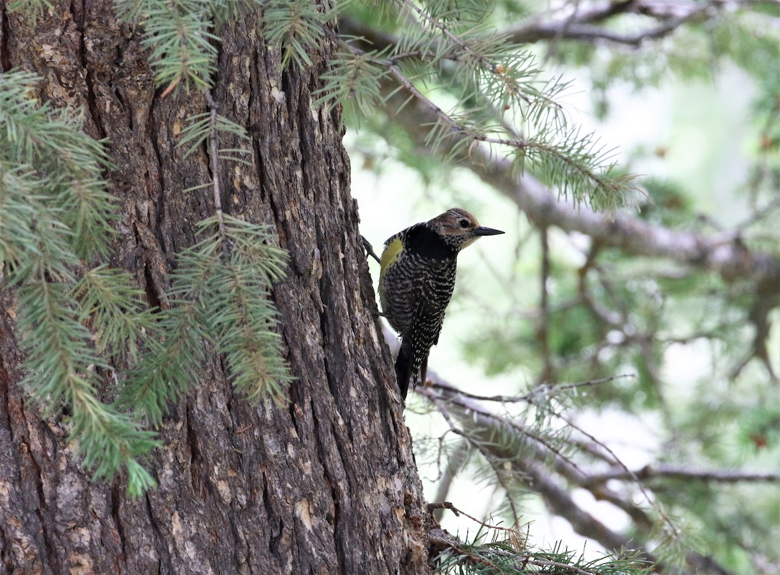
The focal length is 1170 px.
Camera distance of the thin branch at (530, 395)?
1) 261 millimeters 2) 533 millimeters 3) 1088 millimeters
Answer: 3
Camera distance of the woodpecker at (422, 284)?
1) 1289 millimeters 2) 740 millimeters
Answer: 1
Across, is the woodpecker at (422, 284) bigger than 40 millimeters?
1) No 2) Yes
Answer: 2
